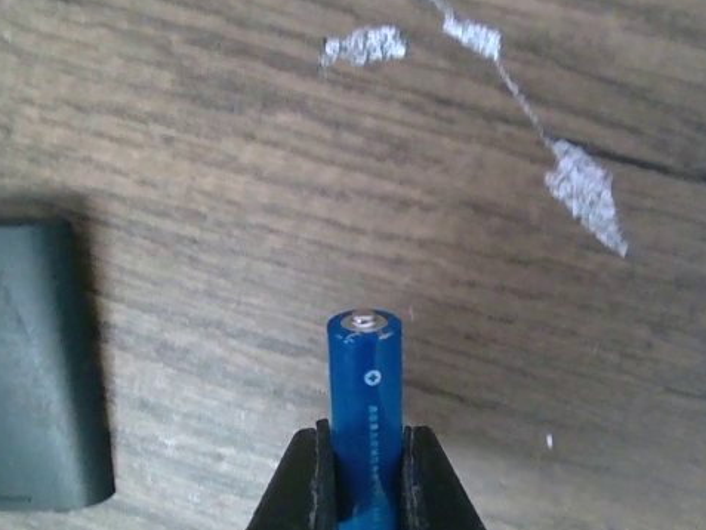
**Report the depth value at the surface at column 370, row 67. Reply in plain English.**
It's roughly 10.9 centimetres from the lens.

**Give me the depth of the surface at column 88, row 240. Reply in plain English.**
The depth is 12.3 centimetres.

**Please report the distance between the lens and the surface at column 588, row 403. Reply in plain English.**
About 11.1 centimetres from the camera.

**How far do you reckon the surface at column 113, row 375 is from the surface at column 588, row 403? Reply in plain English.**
The distance is about 9.9 centimetres.

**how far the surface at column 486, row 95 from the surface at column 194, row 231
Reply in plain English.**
It comes to 6.4 centimetres.

